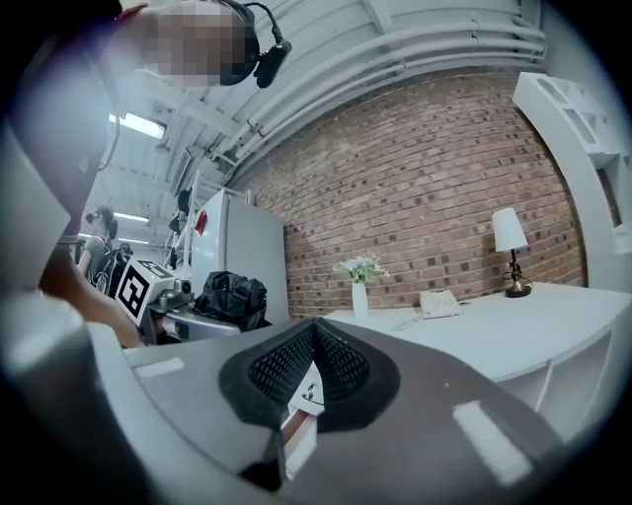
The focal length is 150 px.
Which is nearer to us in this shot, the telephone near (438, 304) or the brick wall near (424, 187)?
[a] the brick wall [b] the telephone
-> b
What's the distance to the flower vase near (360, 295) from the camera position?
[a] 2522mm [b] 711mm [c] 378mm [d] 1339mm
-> b
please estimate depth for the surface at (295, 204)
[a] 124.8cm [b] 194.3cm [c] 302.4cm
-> a
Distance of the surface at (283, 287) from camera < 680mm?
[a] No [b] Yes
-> a
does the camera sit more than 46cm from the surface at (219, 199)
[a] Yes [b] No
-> a
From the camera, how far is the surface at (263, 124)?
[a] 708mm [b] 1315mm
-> b
